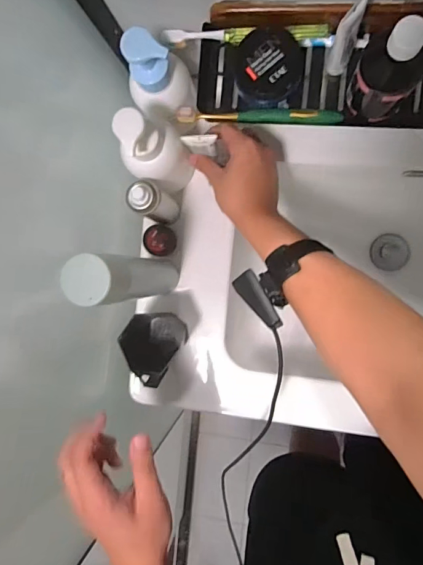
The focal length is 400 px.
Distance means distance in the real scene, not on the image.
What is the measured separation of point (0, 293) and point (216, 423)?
3.643 ft

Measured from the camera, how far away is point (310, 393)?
0.57 meters

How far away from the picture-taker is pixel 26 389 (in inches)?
20.89

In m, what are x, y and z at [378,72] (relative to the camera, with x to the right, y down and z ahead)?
(0.152, -0.191, 0.365)

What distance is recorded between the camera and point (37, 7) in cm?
44.0

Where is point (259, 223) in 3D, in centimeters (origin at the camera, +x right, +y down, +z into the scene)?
(5.4, -6.7, 45.9)

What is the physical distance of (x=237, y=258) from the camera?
605 millimetres

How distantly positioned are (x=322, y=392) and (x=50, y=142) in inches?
19.55

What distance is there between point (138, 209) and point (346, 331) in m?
0.28

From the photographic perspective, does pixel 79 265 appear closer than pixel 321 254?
Yes

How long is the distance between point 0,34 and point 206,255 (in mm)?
362

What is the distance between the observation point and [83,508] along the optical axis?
14.43 inches

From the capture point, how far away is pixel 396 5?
0.40 meters

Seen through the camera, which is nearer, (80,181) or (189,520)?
(80,181)

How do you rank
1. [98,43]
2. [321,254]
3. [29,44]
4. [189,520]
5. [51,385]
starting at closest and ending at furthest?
1. [321,254]
2. [29,44]
3. [98,43]
4. [51,385]
5. [189,520]

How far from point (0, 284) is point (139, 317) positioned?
0.20 metres

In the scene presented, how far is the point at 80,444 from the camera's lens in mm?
371

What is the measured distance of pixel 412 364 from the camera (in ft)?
1.00

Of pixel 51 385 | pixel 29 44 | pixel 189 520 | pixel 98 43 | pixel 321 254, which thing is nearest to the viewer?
pixel 321 254

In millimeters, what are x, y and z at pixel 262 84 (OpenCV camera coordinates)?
(53, -208, 422)

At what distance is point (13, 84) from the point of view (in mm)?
456

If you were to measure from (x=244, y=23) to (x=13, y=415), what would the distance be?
54.6 centimetres

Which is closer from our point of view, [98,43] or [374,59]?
[374,59]
